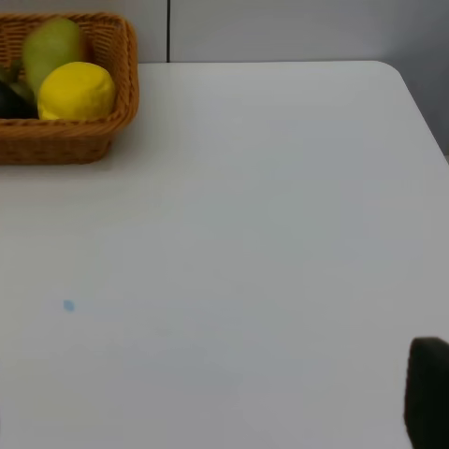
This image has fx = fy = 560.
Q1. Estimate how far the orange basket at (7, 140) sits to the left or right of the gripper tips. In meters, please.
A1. Left by 0.154 meters

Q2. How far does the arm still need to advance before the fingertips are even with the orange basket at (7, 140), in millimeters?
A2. ~378 millimeters

